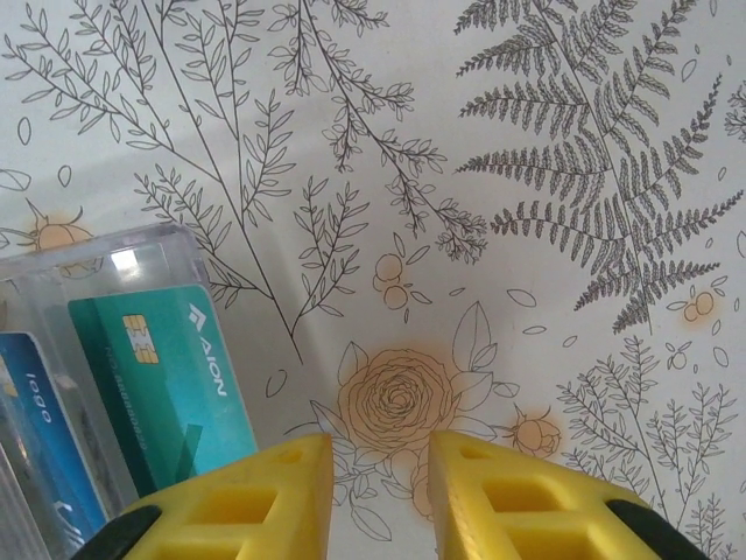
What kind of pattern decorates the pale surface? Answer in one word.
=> Botanical
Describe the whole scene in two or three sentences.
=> Yellow gripper fingers reach in from the bottom edge over a pale surface decorated with line drawings of plants and flowers with orange tints. On the left is a clear plastic container holding a teal card and a blue card.
How far is the blue-teal credit card at (157, 385) from the fingertips, broken down into sideways, up-down and forward-back?
=> Left: 48 millimetres / up: 10 millimetres / forward: 9 millimetres
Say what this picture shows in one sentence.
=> A close view from a gripper with yellow fingers shows a clear container of bank-style cards resting on a pale, patterned surface.
